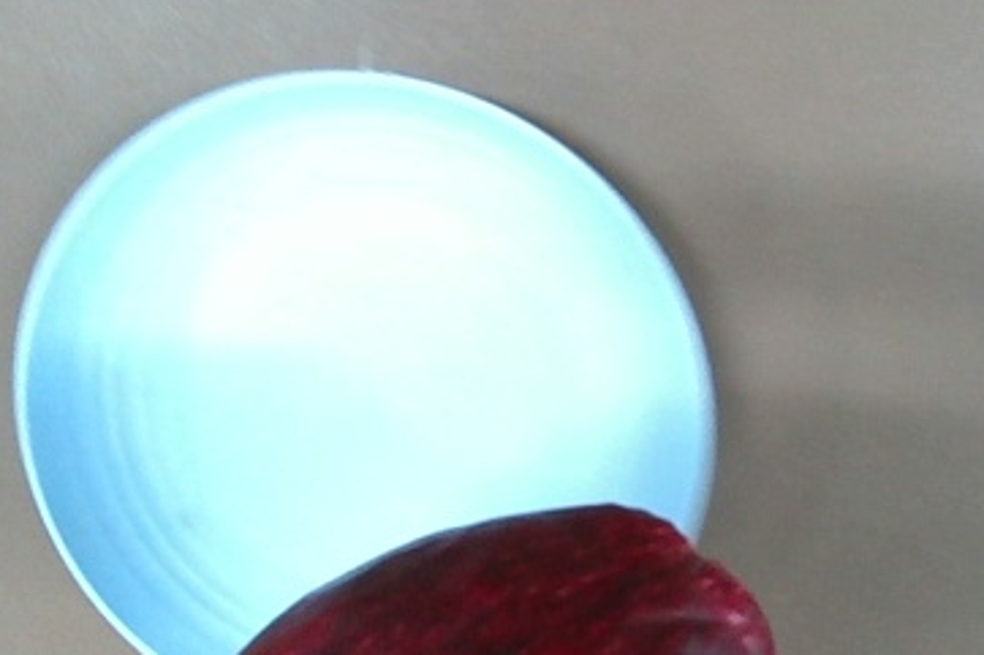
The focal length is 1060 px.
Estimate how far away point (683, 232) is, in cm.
30.1
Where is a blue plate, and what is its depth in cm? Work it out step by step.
Location: (346, 316)
Endpoints: (24, 455), (656, 246)
Size in pixels = √((656 - 24)² + (455 - 246)²) = 666 px
Real size ≈ 18.7 cm
Distance from the camera = focal length · real size / size in pixels = 1060 · 18.7 / 666 = 29.8 cm
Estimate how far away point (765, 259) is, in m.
0.301
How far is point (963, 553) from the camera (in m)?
0.322
